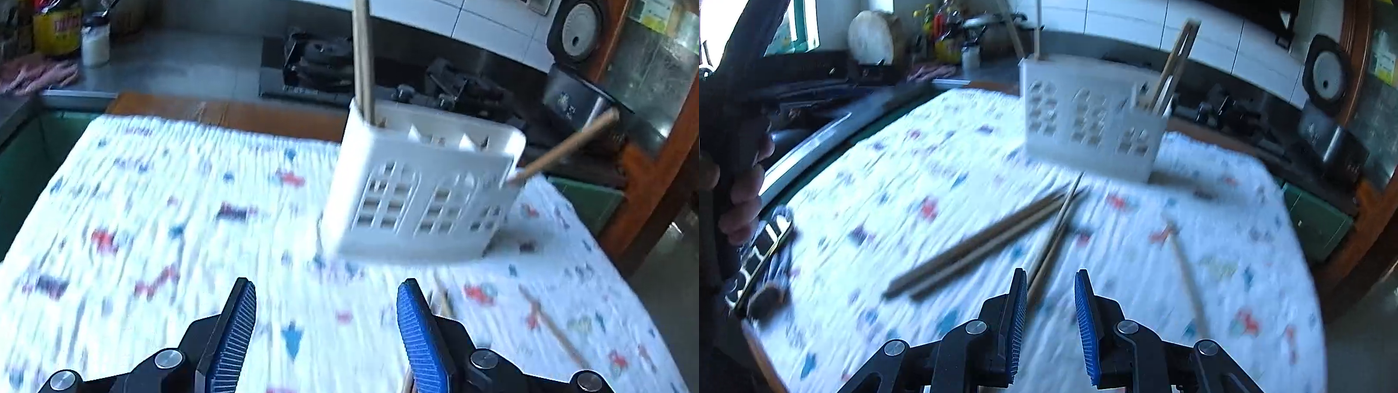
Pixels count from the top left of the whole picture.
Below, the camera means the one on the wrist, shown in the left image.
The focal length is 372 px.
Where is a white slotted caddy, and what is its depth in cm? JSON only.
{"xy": [418, 196], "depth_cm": 32.2}
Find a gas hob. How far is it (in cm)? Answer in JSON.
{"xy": [323, 64], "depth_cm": 83.1}
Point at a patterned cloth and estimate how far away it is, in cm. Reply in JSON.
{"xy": [131, 251], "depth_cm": 30.7}
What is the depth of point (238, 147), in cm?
48.5
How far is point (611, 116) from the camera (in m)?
0.235
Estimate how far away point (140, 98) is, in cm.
54.3
